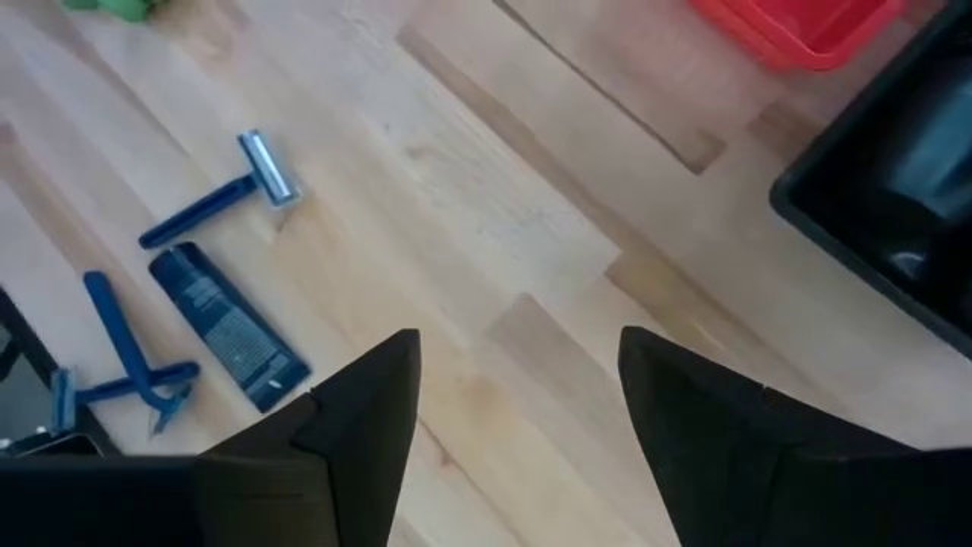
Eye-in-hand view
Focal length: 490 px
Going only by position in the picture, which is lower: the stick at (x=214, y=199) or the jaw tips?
The jaw tips

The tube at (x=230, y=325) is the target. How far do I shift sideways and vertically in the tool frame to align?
Left 14.8 centimetres / down 6.5 centimetres

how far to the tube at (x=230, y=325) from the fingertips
21.5 centimetres

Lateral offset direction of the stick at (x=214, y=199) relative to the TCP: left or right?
Left

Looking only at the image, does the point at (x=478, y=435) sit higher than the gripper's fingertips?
No

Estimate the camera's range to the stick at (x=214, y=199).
27.8 centimetres

